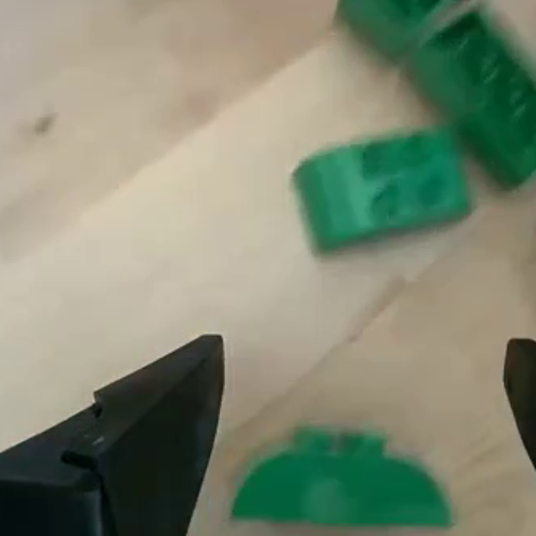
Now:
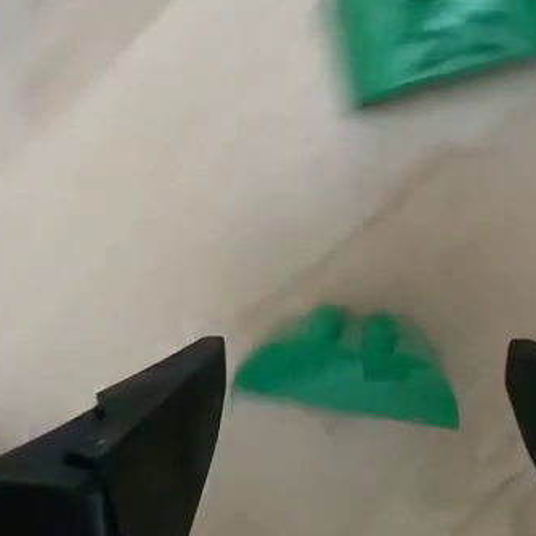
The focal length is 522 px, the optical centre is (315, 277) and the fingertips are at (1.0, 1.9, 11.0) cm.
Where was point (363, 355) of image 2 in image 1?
[352, 461]
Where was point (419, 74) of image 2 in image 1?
[379, 221]
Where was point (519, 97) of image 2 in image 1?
[444, 245]
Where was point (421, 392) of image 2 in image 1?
[410, 494]
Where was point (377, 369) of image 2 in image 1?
[369, 473]
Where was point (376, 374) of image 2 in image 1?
[368, 479]
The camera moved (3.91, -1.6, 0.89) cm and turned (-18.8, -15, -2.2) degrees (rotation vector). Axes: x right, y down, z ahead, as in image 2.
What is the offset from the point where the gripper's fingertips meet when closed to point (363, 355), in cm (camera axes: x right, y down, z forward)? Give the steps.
Match in image 1: (352, 461)
Lens distortion: small
Without the rotation = (352, 461) rotated by (18.8, 15, 2.2) degrees = (486, 290)
Shift in x = 486 − 363 = 123 px
Pixels from centre = 486 − 315 = 171 px
Depth = (focal length × move right − pixels from centre × move ahead) / shift = (522 × 3.91 − 171 × 0.89) / 123 = (2041.02 − 152.19) / 123 = 1888.83 / 123 = 15.4 cm
Right of the camera = (x − centre x) × depth / focal length = (363 − 315) × 15.4 / 522 = 1.4 cm
Down from the camera = (y − centre y) × depth / focal length = (355 − 277) × 15.4 / 522 = 2.3 cm
From the fingertips = (right, down, depth) − fingertips = (1.4, 2.3, 15.4) − (1.0, 1.9, 11.0) = (0.4, 0.4, 4.4) cm
Would closing now pinch that exact spot? no
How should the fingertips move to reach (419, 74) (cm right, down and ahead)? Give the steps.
Match in image 1: (379, 221)
Lens distortion: small
Without the rotation = (379, 221) rotated by (18.8, 15, 2.2) degrees = (548, 28)
Shift in x = 548 − 419 = 129 px
Pixels from centre = 548 − 315 = 233 px
Depth = (focal length × move right − pixels from centre × move ahead) / shift = (522 × 3.91 − 233 × 0.89) / 129 = (2041.02 − 207.37) / 129 = 1833.65 / 129 = 14.2 cm
Right of the camera = (x − centre x) × depth / focal length = (419 − 315) × 14.2 / 522 = 2.8 cm
Down from the camera = (y − centre y) × depth / focal length = (74 − 277) × 14.2 / 522 = -5.5 cm
From the fingertips = (right, down, depth) − fingertips = (2.8, -5.5, 14.2) − (1.0, 1.9, 11.0) = (1.8, -7.4, 3.2) cm
Would closing now pinch that exact spot? no
